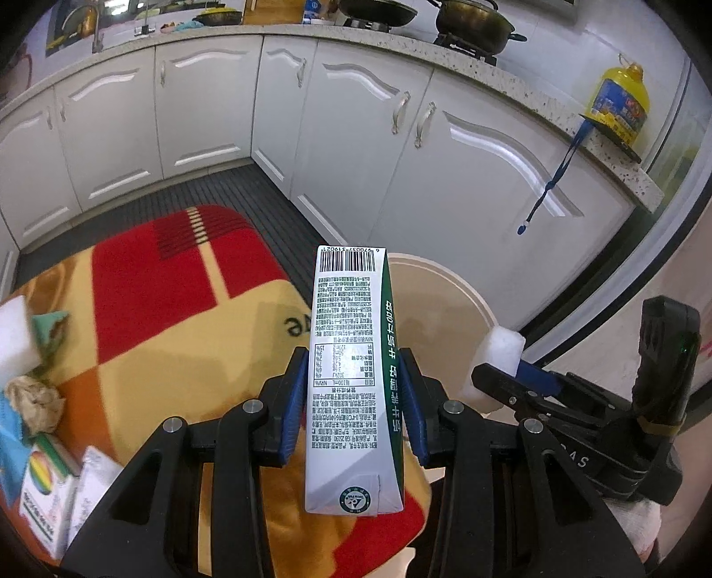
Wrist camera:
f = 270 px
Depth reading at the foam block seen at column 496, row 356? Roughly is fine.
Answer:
approx. 17 centimeters
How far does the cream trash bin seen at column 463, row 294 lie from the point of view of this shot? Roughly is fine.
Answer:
approx. 40 centimeters
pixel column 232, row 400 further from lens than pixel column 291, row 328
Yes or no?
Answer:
no
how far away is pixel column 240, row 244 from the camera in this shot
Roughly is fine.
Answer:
approx. 26 centimeters
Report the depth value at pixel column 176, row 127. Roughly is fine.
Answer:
approx. 85 centimeters
